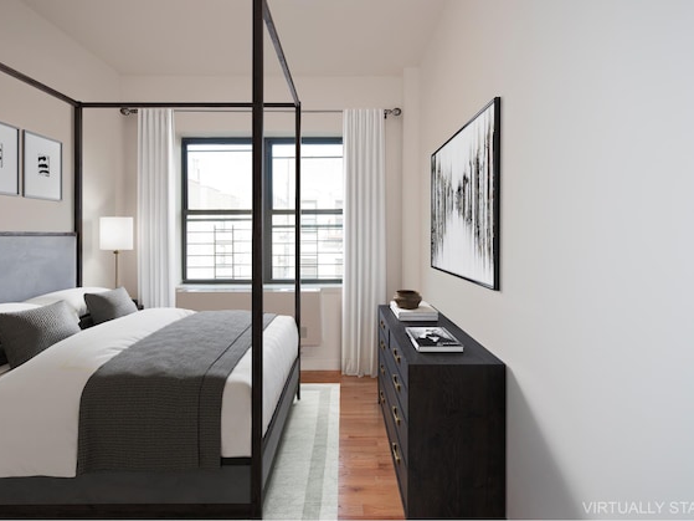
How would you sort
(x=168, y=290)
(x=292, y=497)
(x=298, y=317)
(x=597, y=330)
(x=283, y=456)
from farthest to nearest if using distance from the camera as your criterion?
(x=168, y=290) > (x=298, y=317) > (x=283, y=456) > (x=292, y=497) > (x=597, y=330)

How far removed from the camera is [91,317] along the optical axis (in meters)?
3.10

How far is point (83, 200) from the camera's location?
3760 mm

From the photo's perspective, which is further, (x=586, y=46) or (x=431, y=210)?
(x=431, y=210)

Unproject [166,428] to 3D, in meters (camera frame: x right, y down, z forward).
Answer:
(-0.71, 0.66, 1.87)

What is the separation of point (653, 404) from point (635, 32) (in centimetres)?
89

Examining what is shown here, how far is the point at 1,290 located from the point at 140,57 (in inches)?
90.4

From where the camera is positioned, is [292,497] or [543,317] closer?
[543,317]

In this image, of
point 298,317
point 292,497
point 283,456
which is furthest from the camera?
point 298,317

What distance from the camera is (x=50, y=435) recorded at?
185 centimetres

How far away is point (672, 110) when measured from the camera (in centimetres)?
105

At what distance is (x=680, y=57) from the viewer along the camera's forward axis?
1026 mm

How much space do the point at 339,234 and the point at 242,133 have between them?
135 cm

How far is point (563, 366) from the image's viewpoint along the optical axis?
1528 millimetres

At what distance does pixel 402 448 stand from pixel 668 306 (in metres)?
1.42

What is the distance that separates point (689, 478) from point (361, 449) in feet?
6.67

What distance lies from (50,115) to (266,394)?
260cm

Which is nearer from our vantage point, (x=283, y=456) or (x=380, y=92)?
(x=283, y=456)

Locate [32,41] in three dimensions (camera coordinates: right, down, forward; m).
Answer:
(-2.13, -1.48, 3.22)

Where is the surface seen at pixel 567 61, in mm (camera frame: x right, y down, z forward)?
(696, -626, 1509)

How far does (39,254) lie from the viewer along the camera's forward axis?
10.3ft

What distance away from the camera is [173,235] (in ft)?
14.3

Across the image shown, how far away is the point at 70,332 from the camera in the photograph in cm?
247
